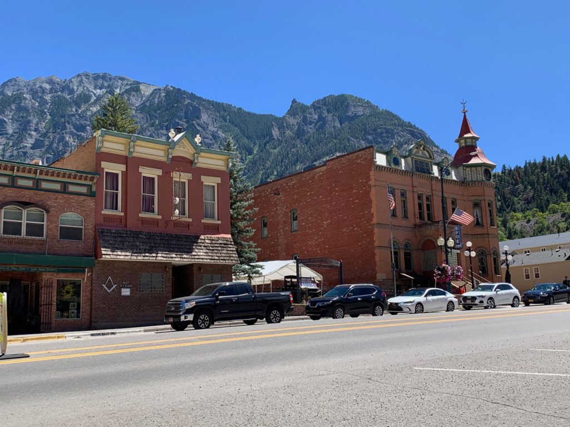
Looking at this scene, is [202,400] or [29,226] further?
[29,226]

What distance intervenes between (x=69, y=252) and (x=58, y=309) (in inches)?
102

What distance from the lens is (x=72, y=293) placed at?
25.2m

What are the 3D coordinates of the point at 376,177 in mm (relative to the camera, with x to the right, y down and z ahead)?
(6917, -2712, 42094)

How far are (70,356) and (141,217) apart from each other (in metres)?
16.6

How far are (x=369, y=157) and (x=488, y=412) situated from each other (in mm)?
36378

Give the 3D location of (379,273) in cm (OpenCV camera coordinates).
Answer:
(686, 439, 4050)

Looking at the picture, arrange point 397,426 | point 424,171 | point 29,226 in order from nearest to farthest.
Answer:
point 397,426, point 29,226, point 424,171

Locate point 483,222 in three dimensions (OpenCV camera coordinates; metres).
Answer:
(17.24, 0.75, 48.41)

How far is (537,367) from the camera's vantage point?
949 cm

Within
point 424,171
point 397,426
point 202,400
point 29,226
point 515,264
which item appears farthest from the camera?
point 515,264

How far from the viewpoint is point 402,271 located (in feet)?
139

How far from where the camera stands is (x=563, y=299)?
38219 mm

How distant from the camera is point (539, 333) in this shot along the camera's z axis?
49.5 feet

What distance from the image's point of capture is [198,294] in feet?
69.4

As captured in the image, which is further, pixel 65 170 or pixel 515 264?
pixel 515 264

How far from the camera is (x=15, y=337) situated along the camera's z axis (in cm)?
2014

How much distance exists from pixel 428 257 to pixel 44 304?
29317 millimetres

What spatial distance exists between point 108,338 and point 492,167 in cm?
4194

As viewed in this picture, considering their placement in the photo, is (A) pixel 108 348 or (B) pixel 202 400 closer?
(B) pixel 202 400

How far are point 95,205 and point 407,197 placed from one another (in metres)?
25.7

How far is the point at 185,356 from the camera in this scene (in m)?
11.3

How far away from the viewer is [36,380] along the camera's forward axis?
29.4 feet
